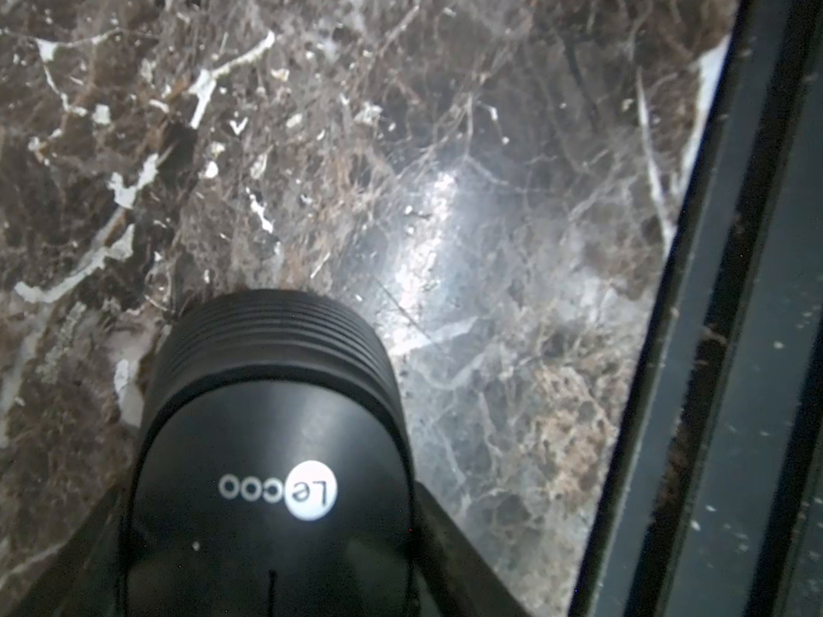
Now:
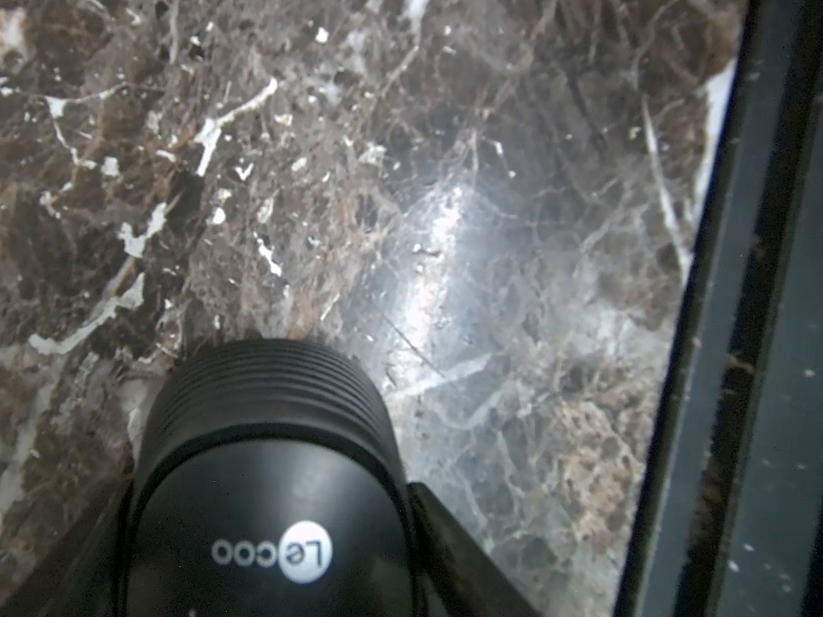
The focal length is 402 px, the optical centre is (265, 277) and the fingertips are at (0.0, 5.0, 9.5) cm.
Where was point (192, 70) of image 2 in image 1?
[188, 19]
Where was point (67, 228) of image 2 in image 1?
[56, 175]
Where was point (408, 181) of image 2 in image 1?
[402, 143]
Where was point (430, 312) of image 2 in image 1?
[419, 275]
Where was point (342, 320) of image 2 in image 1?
[332, 278]
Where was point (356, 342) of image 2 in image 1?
[345, 301]
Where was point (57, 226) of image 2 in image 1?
[45, 173]
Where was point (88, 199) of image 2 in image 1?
[78, 147]
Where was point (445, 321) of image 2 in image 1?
[433, 284]
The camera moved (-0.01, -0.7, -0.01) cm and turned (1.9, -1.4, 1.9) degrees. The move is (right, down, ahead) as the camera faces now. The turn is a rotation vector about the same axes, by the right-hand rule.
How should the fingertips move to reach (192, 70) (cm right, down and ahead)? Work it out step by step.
In image 1: (188, 19)
Lens distortion: small, but non-square pixels can throw off triangulation
Estimated depth: about 10.6 cm
Right of the camera: about -1.9 cm
Down from the camera: about -5.1 cm
From the fingertips = (right, down, depth) - fingertips = (-1.9, -5.1, 10.6) - (0.0, 5.0, 9.5) = (-1.9, -10.1, 1.1) cm
Between the fingers? no
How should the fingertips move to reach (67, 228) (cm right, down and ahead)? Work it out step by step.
In image 1: (56, 175)
Lens distortion: small, but non-square pixels can throw off triangulation
Estimated depth: about 10.3 cm
Right of the camera = (x - centre x) * depth / focal length = (67 - 265) * 10.3 / 402 = -5.1 cm
Down from the camera = (y - centre y) * depth / focal length = (228 - 277) * 10.3 / 402 = -1.3 cm
From the fingertips = (right, down, depth) - fingertips = (-5.1, -1.3, 10.3) - (0.0, 5.0, 9.5) = (-5.1, -6.3, 0.8) cm
Between the fingers? no
